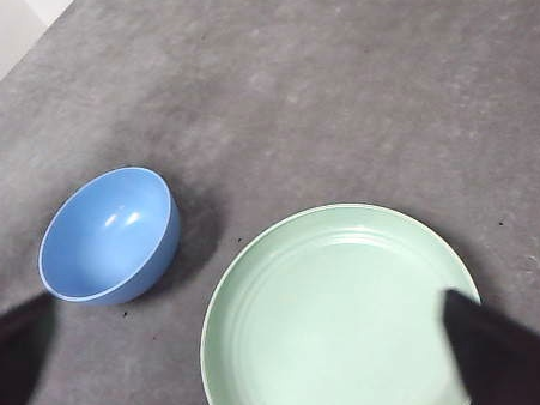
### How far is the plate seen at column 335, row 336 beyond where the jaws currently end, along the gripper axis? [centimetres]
around 21.6 cm

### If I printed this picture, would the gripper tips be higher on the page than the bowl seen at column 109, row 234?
no

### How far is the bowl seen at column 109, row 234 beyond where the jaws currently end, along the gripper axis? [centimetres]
around 37.1 cm

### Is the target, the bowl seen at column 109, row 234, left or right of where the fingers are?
left

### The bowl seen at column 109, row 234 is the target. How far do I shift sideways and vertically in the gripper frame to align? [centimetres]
left: 13.7 cm; down: 17.3 cm

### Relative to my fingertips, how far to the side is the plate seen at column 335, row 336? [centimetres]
right: 6.2 cm

